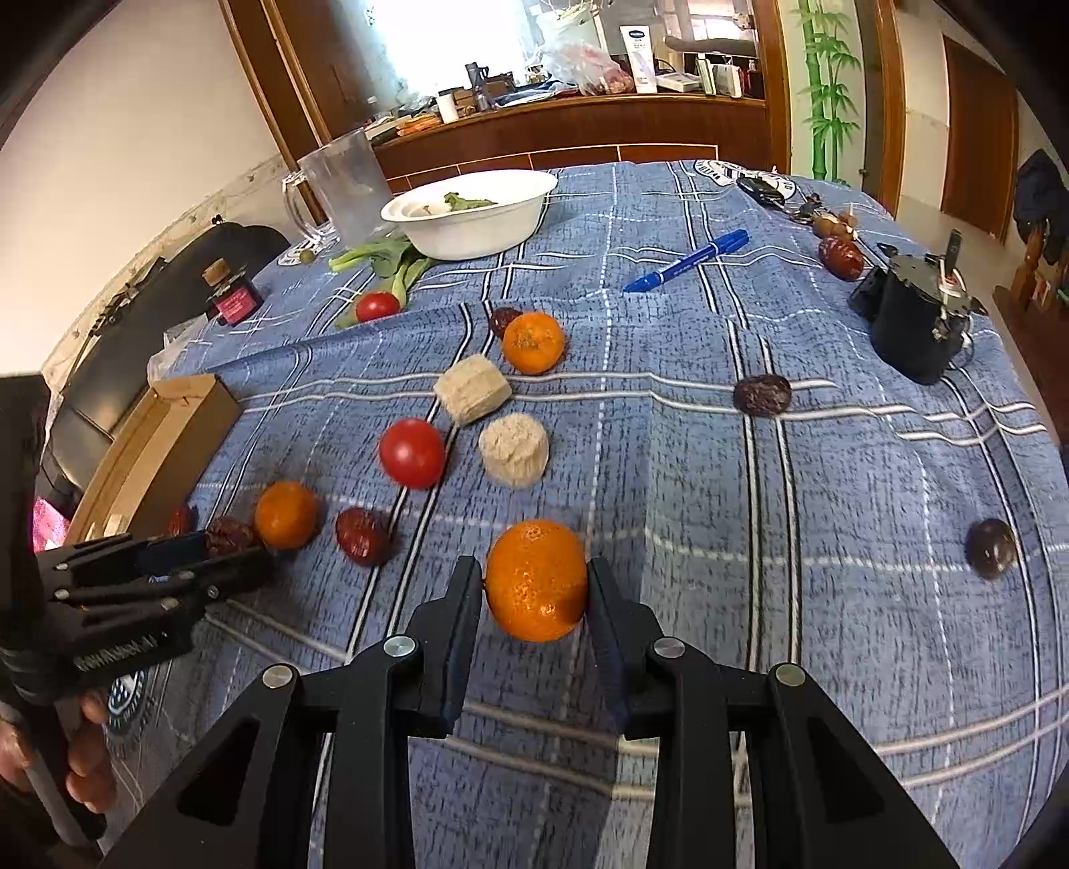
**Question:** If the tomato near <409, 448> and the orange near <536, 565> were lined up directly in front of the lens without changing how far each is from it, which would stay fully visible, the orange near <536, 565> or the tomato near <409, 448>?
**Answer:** the orange

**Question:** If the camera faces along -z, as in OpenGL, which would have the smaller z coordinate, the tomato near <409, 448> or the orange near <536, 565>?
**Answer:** the tomato

